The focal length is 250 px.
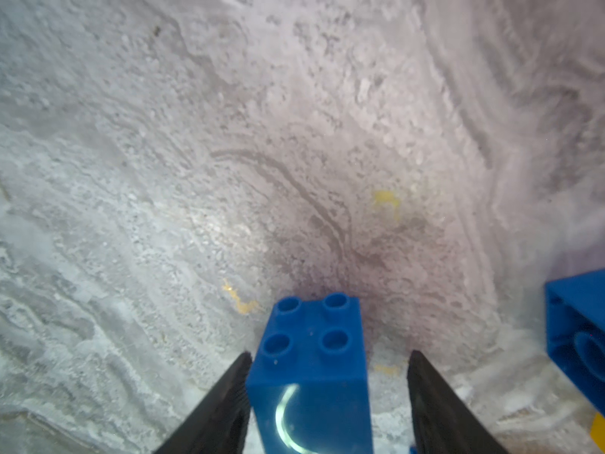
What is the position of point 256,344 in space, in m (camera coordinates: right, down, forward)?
(-0.017, 0.043, 0.105)

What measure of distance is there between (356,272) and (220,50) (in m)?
0.075

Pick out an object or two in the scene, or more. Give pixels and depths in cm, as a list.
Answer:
- table (160, 157): 8.4 cm
- small blue brick (309, 377): 6.5 cm

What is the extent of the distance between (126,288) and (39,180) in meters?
0.042

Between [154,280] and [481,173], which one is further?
[154,280]

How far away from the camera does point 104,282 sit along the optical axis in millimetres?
104

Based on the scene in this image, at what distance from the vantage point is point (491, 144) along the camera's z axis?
0.068 m

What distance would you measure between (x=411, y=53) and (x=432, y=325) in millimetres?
85

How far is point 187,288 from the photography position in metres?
0.100

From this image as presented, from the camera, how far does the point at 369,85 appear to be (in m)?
0.068

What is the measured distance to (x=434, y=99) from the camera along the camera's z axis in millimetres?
67

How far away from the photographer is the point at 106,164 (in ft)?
0.287

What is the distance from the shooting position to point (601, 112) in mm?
61

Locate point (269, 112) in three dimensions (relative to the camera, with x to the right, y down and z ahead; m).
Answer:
(-0.009, -0.031, 0.075)

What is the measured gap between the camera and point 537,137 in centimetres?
6.6

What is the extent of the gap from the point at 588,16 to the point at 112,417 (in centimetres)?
21.9

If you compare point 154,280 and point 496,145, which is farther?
point 154,280

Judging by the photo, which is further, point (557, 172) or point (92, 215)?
point (92, 215)
